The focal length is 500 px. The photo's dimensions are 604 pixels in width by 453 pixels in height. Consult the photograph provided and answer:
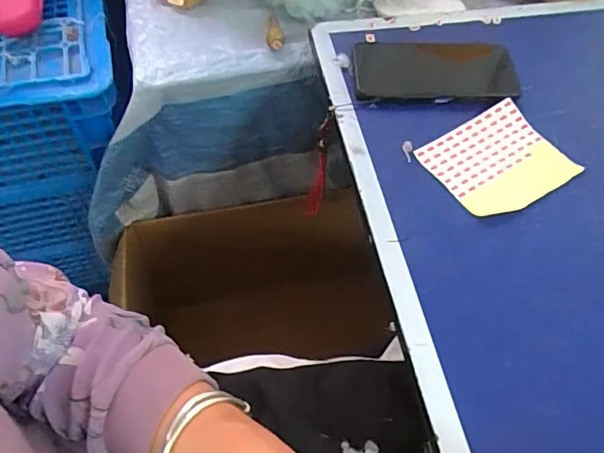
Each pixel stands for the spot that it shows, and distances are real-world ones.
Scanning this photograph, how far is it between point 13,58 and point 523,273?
55.8cm

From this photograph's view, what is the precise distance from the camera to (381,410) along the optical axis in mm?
412

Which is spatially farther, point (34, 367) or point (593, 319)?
point (593, 319)

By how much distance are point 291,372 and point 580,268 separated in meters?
0.26

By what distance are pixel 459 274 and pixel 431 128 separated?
15.1 cm

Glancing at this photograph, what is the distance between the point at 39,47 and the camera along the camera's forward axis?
550 mm

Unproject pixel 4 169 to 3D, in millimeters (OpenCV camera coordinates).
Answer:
(-353, -67, 594)

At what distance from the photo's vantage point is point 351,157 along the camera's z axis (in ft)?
1.51

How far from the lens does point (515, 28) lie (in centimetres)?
56.5

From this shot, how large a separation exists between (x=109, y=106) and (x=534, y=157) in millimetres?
446

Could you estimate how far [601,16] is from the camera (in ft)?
1.92

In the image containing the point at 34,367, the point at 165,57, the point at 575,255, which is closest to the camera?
the point at 34,367

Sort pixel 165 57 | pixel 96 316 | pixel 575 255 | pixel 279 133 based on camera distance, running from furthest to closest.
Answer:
pixel 279 133 → pixel 165 57 → pixel 575 255 → pixel 96 316

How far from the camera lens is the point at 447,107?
0.49 metres

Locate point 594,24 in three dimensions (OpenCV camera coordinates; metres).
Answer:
(0.337, -0.232, 0.575)

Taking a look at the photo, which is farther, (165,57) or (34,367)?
(165,57)

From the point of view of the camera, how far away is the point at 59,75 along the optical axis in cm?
53.9

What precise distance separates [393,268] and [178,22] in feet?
1.28

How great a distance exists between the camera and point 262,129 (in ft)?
2.06

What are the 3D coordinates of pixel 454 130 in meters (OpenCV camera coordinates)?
(0.146, -0.092, 0.479)

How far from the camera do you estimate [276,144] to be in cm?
65.6

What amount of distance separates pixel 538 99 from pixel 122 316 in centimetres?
44.3

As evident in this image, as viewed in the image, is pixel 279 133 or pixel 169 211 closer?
pixel 279 133
